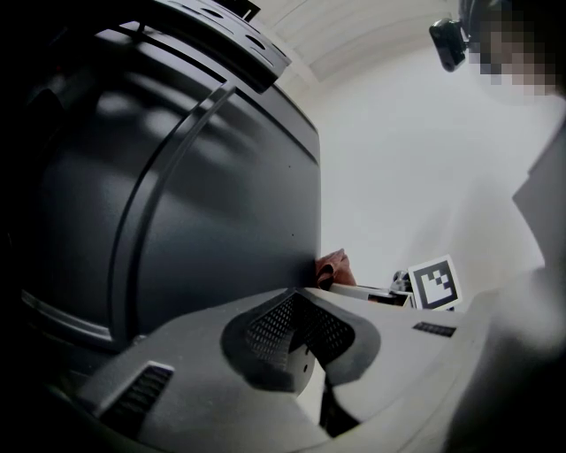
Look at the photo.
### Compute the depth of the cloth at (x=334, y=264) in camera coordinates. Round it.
That's 20 centimetres.

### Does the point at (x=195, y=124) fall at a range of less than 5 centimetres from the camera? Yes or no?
no

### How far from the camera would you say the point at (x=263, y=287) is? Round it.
That's 15 centimetres.

